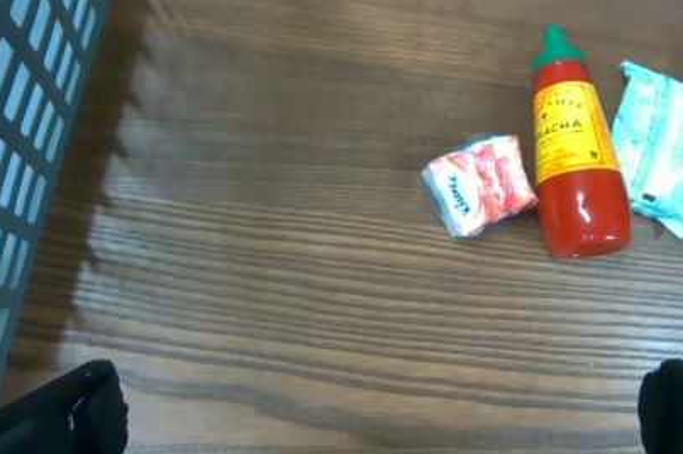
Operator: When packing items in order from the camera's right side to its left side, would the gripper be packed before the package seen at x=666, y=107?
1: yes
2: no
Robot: 2
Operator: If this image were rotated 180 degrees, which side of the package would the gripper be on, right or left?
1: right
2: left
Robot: 1
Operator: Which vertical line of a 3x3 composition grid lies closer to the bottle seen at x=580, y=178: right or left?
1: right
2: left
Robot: 1
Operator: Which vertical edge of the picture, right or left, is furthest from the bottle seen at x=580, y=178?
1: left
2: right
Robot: 1
